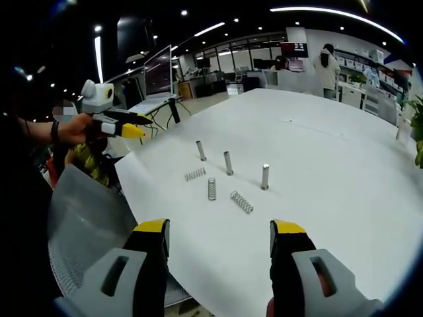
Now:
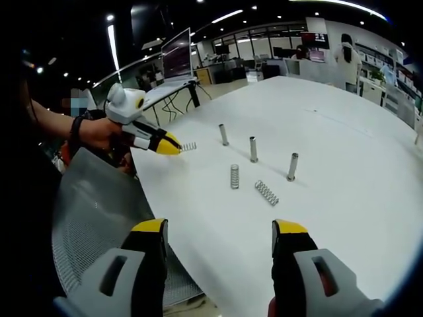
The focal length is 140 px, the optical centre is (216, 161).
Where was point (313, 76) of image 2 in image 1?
[291, 86]
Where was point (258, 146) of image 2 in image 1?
[232, 160]
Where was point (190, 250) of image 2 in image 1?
[175, 258]
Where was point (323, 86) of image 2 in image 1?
[300, 95]
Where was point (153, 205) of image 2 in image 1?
[138, 218]
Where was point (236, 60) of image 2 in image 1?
[217, 73]
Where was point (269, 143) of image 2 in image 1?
[244, 156]
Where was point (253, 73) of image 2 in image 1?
[233, 86]
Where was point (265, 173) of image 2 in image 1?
[240, 184]
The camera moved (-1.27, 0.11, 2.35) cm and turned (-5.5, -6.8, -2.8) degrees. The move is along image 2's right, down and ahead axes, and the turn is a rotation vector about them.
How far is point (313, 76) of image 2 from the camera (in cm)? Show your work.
In image 1: (291, 86)
Lens distortion: too large to triangulate
Depth ≈ 82.5 cm
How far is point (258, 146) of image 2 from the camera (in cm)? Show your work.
In image 1: (232, 160)
Lens distortion: small
Without the rotation = (232, 160) rotated by (5.5, 6.8, 2.8) degrees = (250, 148)
Disparity in x = 250 - 258 = -8 px, too small to triangulate
Depth ≈ 32.5 cm
